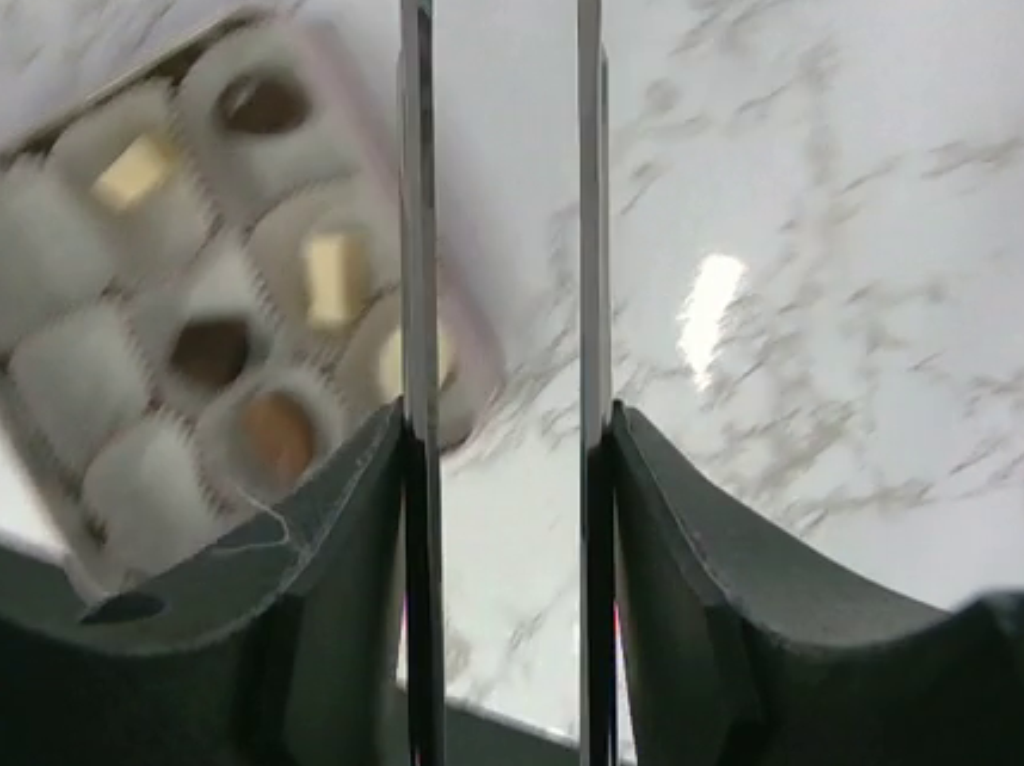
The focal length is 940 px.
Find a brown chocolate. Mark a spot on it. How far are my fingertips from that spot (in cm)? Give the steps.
Where the fingertips would meet: pixel (506, 428), depth ≈ 14.9 cm
Brown chocolate: pixel (213, 344), depth ≈ 37.6 cm
Forward = object depth - fingertip depth = 37.6 - 14.9 = 22.7 cm
Right of the fingertips ≈ -12.1 cm
Down from the fingertips ≈ -0.2 cm
Straight-line distance = √(forward² + right² + down²) = √(22.7² + (-12.1)² + (-0.2)²) = 25.7 cm
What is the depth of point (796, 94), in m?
0.364
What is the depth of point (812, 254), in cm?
37.3
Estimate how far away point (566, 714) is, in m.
0.415
